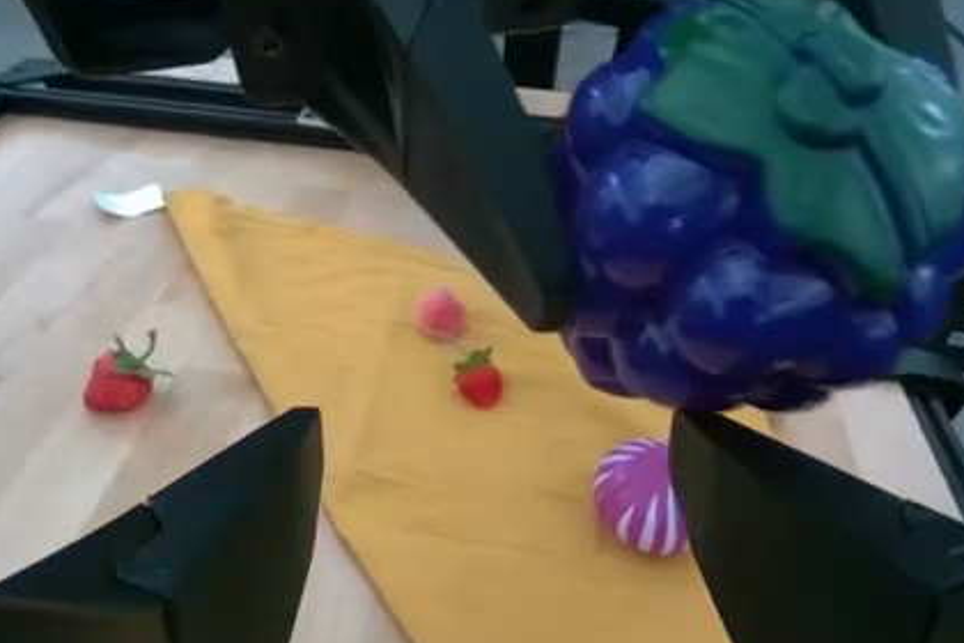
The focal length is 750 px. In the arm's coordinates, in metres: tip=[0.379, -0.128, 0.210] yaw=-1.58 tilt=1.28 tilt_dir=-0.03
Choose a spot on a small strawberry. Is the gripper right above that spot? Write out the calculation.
Small strawberry: at (120, 382)
Where the gripper would land: (503, 445)
Offset right in the picture ≈ -0.164 m
Offset up in the picture ≈ 0.217 m
Picture right, in the arm's axes = (cos(yaw), sin(yaw)) = (cos(-1.58), sin(-1.58)) = (-0.009, -1.000)
Picture up, in the arm's axes = (-sin(yaw), cos(yaw)) = (1.000, -0.009)
Move = offset right · picture right + offset up · picture up = -0.164 · (-0.009, -1.000) + 0.217 · (1.000, -0.009) = (0.218, 0.162) m
Goal = tip + move = (0.379, -0.128) + (0.218, 0.162) = (0.597, 0.034) m
Length of the move = √(0.218² + 0.162²) = 0.272 m
Lined up (within 0.02 m)? 0.272 ≥ 0.02, so no
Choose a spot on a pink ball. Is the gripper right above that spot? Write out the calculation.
Pink ball: at (636, 504)
Where the gripper would land: (503, 445)
Offset right in the picture ≈ 0.091 m
Offset up in the picture ≈ 0.137 m, ignoring height (the point only appears below the landing spot because of the viewpoint)
Picture right, in the arm's axes = (cos(yaw), sin(yaw)) = (cos(-1.58), sin(-1.58)) = (-0.009, -1.000)
Picture up, in the arm's axes = (-sin(yaw), cos(yaw)) = (1.000, -0.009)
Move = offset right · picture right + offset up · picture up = 0.091 · (-0.009, -1.000) + 0.137 · (1.000, -0.009) = (0.136, -0.092) m
Goal = tip + move = (0.379, -0.128) + (0.136, -0.092) = (0.515, -0.220) m
Length of the move = √(0.136² + (-0.092)²) = 0.164 m
Lined up (within 0.02 m)? 0.164 ≥ 0.02, so no
